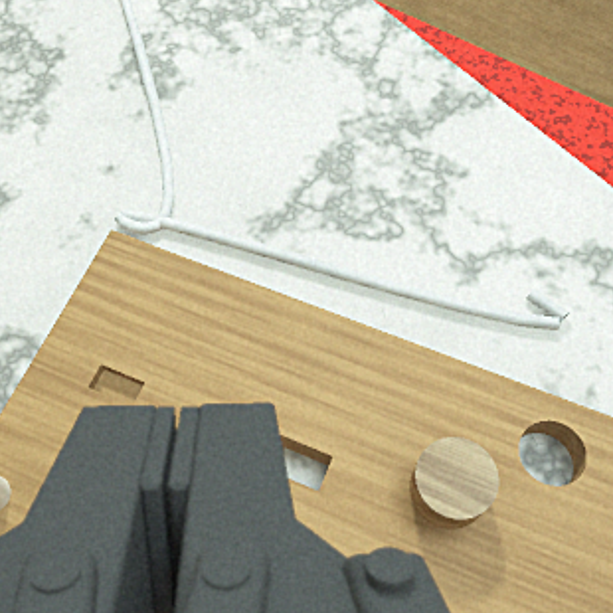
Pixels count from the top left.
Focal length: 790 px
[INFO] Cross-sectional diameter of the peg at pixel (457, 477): 0.025 m
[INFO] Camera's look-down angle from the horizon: 65°
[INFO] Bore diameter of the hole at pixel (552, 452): 0.021 m
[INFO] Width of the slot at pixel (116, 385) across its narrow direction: 0.009 m
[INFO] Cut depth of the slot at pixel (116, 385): 0.005 m
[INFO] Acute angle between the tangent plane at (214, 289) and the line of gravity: 90°
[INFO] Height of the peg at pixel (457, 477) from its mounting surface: 0.016 m
